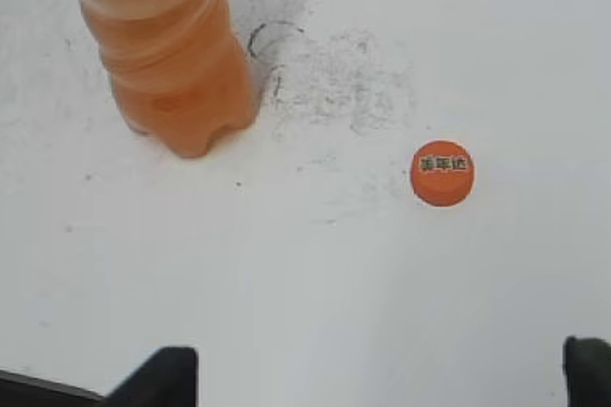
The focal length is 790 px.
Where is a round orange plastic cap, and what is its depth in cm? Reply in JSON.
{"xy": [443, 167], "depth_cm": 35.6}
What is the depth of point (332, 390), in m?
0.322
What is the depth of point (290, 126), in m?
0.380
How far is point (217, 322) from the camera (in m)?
0.334
